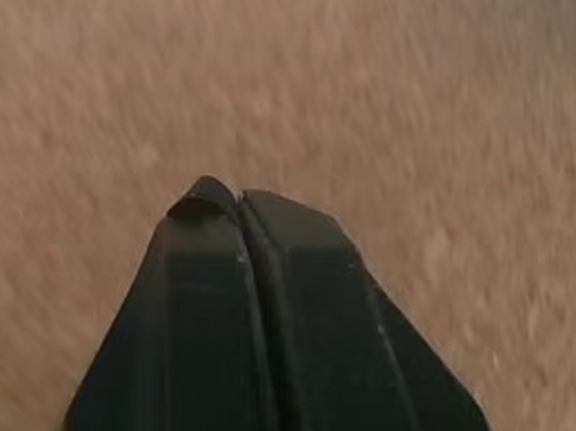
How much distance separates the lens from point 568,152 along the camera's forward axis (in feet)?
0.543

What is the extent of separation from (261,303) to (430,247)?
72 millimetres

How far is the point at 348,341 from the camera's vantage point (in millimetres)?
72

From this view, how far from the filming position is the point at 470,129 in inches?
6.50

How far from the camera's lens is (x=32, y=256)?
0.421 ft

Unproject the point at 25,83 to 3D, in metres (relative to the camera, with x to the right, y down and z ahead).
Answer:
(-0.047, -0.024, 0.152)

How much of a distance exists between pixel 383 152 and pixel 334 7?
0.043 meters

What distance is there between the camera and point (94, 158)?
143mm

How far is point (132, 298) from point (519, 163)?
0.099m

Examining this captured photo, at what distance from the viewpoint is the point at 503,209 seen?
0.153 m

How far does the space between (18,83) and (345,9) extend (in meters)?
0.071

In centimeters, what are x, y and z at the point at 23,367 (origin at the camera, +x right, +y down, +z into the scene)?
(-3.6, 2.1, 11.6)

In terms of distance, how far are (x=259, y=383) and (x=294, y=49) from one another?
4.46 inches

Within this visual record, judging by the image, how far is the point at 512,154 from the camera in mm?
163

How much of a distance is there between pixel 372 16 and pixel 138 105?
58 millimetres

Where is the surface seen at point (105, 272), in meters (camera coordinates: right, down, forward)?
(-0.027, 0.008, 0.129)

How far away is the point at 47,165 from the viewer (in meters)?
0.140

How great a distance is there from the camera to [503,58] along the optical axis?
18.2cm
